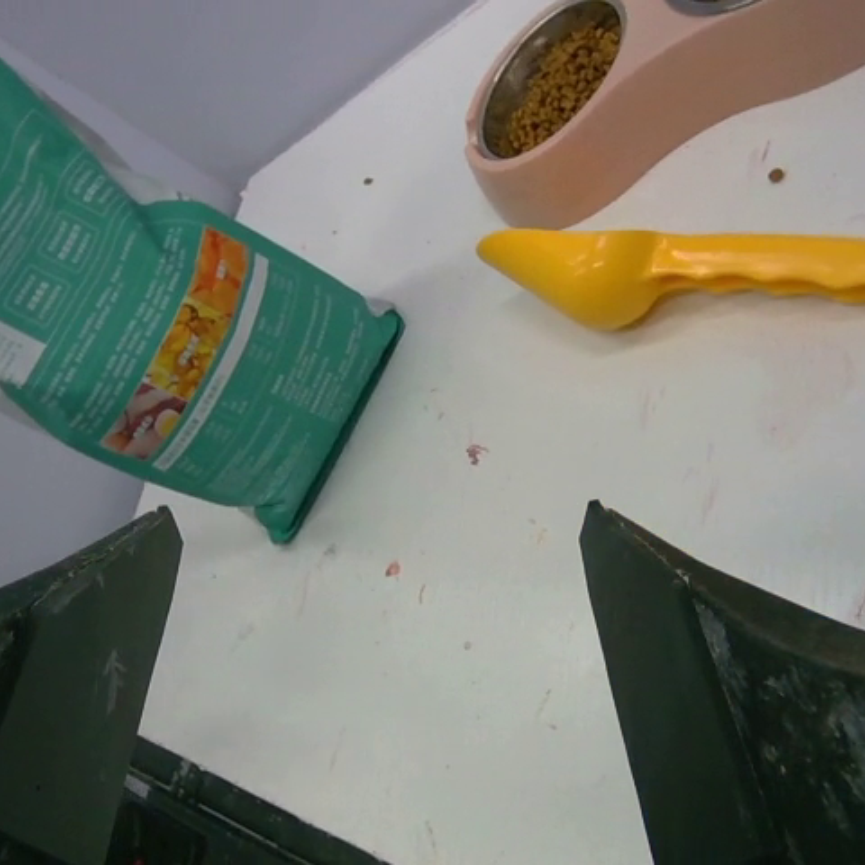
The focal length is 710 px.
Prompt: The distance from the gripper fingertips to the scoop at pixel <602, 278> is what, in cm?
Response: roughly 25.3 cm

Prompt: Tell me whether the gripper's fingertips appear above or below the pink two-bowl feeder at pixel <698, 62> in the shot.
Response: below

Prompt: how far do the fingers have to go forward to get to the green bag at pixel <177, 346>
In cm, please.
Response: roughly 25.0 cm

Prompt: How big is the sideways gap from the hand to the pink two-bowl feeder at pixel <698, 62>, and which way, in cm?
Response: right by 16.5 cm

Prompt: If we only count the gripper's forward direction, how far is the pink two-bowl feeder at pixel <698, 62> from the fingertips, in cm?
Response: roughly 31.5 cm

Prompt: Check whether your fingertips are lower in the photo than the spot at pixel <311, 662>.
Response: nope

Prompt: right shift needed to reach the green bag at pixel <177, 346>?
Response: nope

